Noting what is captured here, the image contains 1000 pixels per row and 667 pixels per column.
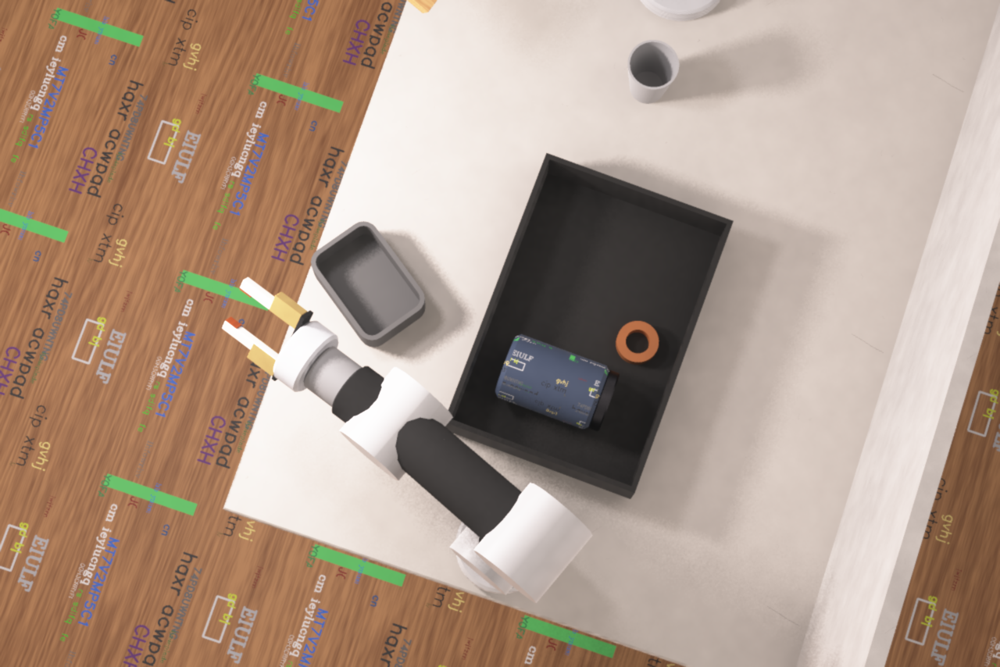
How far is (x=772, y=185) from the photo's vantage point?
287.9 centimetres

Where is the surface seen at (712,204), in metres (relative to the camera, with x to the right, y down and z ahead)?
(0.284, -0.173, 2.873)

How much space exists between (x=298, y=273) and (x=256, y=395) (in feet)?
0.727

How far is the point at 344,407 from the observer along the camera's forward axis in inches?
99.24

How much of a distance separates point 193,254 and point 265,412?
0.914 m

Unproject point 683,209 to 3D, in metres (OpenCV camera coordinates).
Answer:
(0.240, -0.162, 2.802)

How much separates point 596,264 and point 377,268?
0.955 feet

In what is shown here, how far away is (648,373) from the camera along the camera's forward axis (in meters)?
2.827

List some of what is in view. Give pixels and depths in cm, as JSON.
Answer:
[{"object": "jar", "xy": [556, 383], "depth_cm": 273.5}, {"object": "cup", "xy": [651, 70], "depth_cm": 289.7}]

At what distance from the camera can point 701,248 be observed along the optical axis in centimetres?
285.8

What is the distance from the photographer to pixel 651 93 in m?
2.824

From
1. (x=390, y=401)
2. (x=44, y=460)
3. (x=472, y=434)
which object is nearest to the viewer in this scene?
(x=390, y=401)

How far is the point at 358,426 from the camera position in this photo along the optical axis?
8.205 feet

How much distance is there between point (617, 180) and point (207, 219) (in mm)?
1098

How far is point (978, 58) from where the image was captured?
2915 millimetres

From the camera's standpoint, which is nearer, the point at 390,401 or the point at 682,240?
the point at 390,401

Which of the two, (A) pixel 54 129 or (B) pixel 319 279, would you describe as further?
(A) pixel 54 129

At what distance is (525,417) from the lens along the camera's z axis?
281.4 cm
